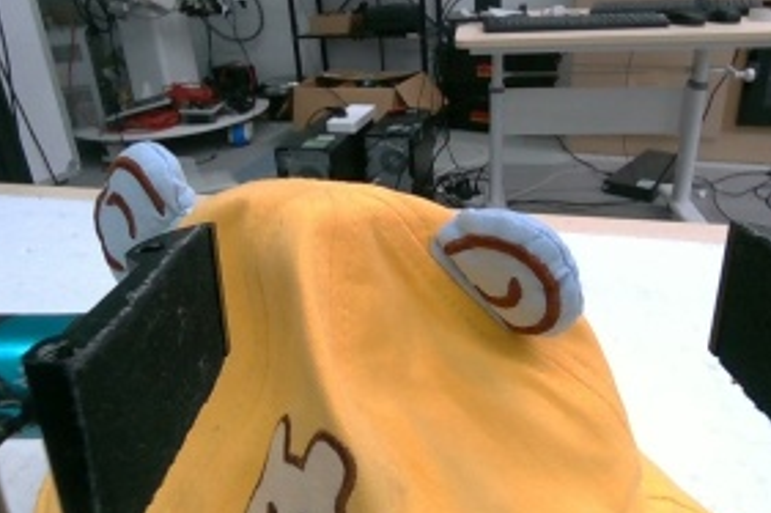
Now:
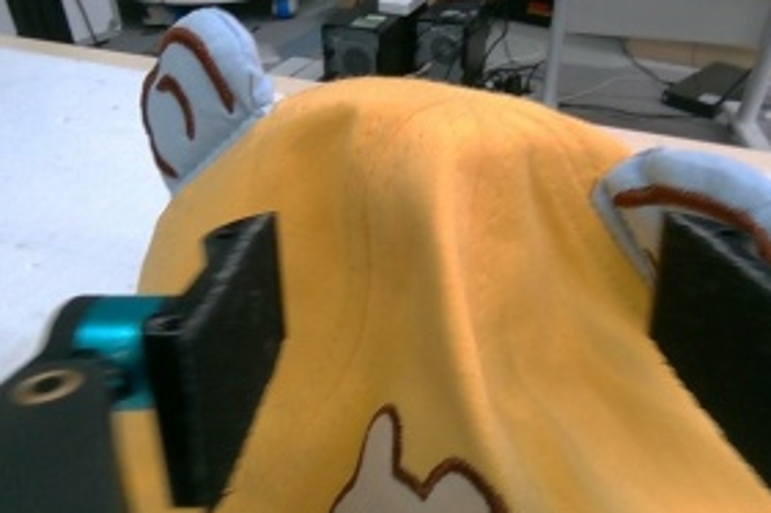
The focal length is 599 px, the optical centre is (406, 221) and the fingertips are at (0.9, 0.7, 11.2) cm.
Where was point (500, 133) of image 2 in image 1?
[349, 207]
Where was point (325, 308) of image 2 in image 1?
[243, 356]
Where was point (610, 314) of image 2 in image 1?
[461, 339]
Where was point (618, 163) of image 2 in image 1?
[444, 223]
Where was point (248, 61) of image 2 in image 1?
[173, 176]
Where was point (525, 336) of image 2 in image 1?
[387, 356]
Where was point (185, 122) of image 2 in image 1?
[128, 226]
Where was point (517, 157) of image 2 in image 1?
[362, 224]
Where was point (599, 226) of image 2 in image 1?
[440, 271]
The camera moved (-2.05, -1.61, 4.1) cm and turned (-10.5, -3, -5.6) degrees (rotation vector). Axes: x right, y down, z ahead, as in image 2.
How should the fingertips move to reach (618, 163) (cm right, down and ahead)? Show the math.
Match in image 1: (444, 223)
Lens distortion: small
With the camera's turn undone = (444, 223) rotated by (10.5, 3, 5.6) degrees = (482, 117)
Disparity in x = 482 - 618 = -136 px
Pixels from centre = 482 - 406 = 76 px
Depth = (focal length · move right - pixels from centre · move ahead) / disparity = (599 · (-2.05) - 76 · 4.1) / (-136) = (-1227.95 - 311.6) / (-136) = -1539.55 / (-136) = 11.3 cm
Right of the camera = (x - centre x) · depth / focal length = (618 - 406) · 11.3 / 599 = 4.0 cm
Down from the camera = (y - centre y) · depth / focal length = (163 - 221) · 11.3 / 599 = -1.1 cm
From the fingertips = (right, down, depth) - fingertips = (4.0, -1.1, 11.3) - (0.9, 0.7, 11.2) = (3.1, -1.8, 0.1) cm
Between the fingers? maybe
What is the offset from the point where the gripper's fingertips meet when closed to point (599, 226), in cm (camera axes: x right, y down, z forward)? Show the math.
Match in image 1: (440, 271)
Lens distortion: small
With the camera's turn undone = (440, 271) rotated by (10.5, 3, 5.6) degrees = (472, 166)
Disparity in x = 472 - 599 = -127 px
Pixels from centre = 472 - 406 = 66 px
Depth = (focal length · move right - pixels from centre · move ahead) / disparity = (599 · (-2.05) - 66 · 4.1) / (-127) = (-1227.95 - 270.6) / (-127) = -1498.55 / (-127) = 11.8 cm
Right of the camera = (x - centre x) · depth / focal length = (599 - 406) · 11.8 / 599 = 3.8 cm
Down from the camera = (y - centre y) · depth / focal length = (226 - 221) · 11.8 / 599 = 0.1 cm
From the fingertips = (right, down, depth) - fingertips = (3.8, 0.1, 11.8) - (0.9, 0.7, 11.2) = (2.9, -0.6, 0.6) cm
Between the fingers? maybe
